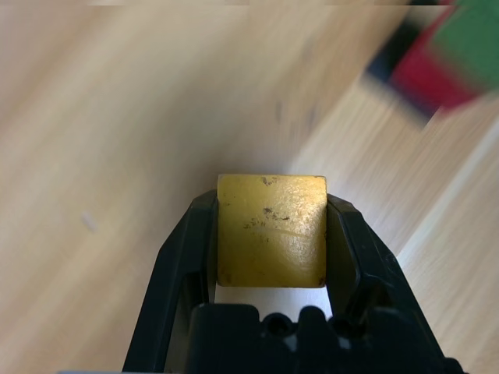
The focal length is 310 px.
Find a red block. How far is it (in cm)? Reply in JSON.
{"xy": [426, 75], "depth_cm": 14.9}
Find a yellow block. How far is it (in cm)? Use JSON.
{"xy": [270, 231], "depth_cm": 10.6}
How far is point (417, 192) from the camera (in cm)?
16.1
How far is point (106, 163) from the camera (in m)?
0.16
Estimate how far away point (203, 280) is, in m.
0.08
